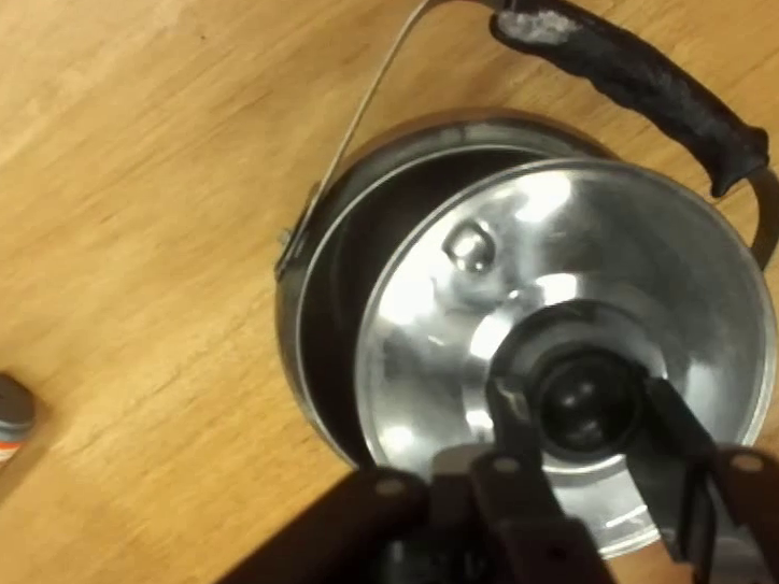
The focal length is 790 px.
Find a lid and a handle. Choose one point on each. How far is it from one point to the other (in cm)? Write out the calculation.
Lid: at (577, 257), depth ≈ 17.5 cm
Handle: at (543, 26), depth ≈ 18.4 cm
Difference across the image ≈ 5.5 cm
Depth difference = 18.4 - 17.5 = 0.9 cm
Distance = √(difference across the image² + depth difference²) = √(5.5² + 0.9²) = 5.6 cm
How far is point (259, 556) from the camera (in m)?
0.10
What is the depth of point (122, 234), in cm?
26.3
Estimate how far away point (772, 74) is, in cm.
25.5
